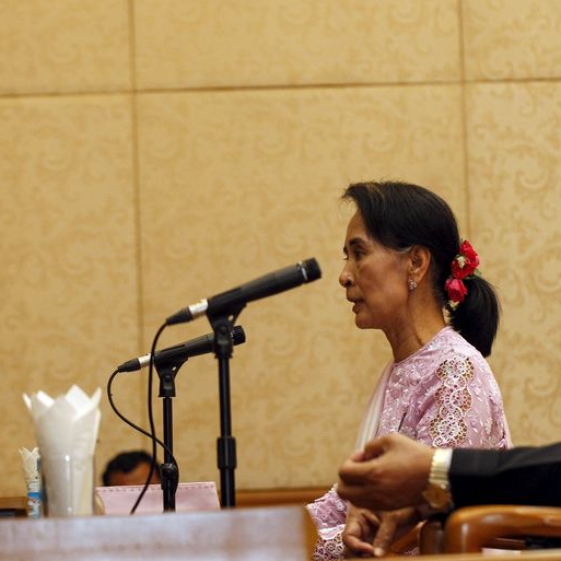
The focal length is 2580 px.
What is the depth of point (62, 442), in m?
3.768
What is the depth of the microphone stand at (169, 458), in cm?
546.5
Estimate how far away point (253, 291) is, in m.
4.410
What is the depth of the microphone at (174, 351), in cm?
540.2
